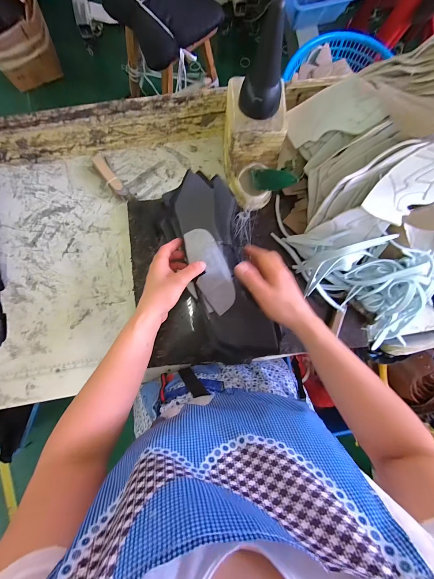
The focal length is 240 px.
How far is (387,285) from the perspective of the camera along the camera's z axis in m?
0.482

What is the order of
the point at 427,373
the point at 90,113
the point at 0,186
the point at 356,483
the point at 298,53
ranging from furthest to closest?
the point at 298,53, the point at 427,373, the point at 0,186, the point at 90,113, the point at 356,483

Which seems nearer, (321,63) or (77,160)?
(77,160)

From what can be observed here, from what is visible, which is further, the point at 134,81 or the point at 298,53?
the point at 134,81

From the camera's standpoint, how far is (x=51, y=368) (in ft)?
1.720

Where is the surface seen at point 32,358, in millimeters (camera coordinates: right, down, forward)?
(-398, 148, 521)

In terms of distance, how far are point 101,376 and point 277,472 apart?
22.9 cm

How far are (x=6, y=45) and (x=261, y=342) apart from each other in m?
1.736

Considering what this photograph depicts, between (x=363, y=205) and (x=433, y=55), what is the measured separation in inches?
9.59

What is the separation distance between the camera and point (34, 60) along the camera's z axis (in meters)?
1.215

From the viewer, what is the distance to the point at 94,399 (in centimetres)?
29.7

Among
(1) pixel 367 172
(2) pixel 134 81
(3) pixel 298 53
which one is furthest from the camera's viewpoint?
(2) pixel 134 81

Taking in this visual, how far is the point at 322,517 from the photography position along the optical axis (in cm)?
17.0

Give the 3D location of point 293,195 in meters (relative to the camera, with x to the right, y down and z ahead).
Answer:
(0.165, -0.203, 0.521)

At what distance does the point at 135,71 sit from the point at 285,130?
46.64 inches

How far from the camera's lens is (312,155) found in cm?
47.9

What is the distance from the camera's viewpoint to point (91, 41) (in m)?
1.307

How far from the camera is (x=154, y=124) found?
0.516 m

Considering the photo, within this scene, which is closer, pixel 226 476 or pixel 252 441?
pixel 226 476

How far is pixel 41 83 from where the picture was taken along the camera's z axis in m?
1.304

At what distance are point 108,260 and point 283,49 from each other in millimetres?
1474

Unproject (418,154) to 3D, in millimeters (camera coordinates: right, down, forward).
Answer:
(322, -216, 387)

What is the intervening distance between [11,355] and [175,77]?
115.2cm
